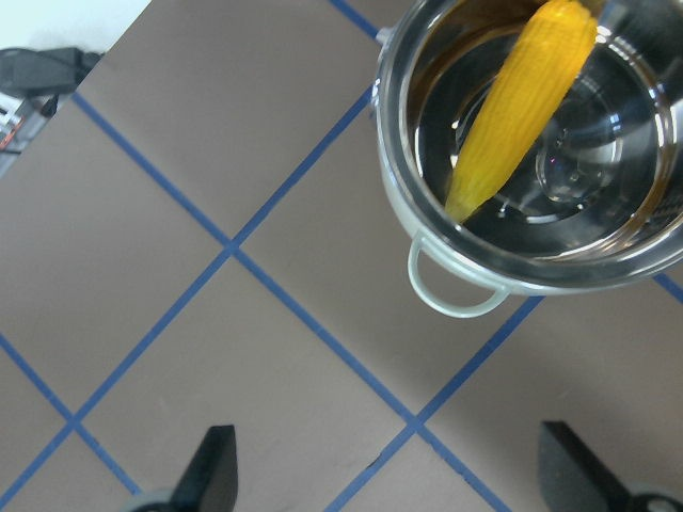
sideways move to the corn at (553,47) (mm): right 134
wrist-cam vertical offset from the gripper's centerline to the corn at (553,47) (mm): up 184
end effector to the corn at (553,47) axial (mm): 204
